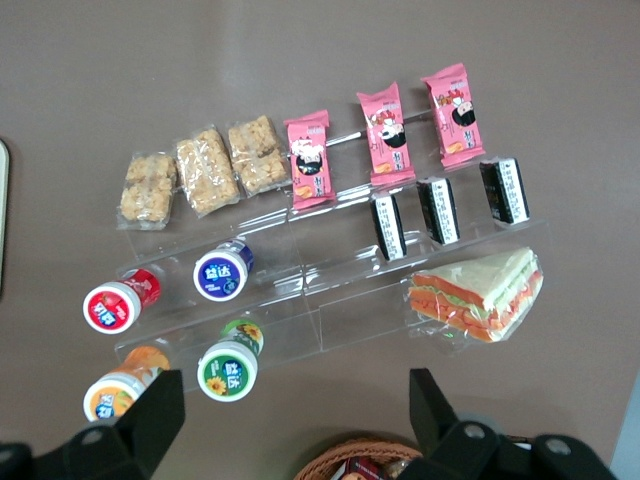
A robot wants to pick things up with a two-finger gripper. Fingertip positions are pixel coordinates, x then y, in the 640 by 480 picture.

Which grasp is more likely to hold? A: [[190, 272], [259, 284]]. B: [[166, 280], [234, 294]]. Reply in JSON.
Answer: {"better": "A", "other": "finger_hits_object"}

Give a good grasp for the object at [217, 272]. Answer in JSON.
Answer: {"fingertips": [[201, 247], [249, 292]]}

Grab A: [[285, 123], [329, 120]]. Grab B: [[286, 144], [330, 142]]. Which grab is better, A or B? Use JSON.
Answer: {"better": "B", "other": "off_balance"}

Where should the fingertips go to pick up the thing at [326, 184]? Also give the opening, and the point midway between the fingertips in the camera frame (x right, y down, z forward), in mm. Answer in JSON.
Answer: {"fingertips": [[284, 166], [334, 161]], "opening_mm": 69, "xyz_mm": [-20, -105, 527]}

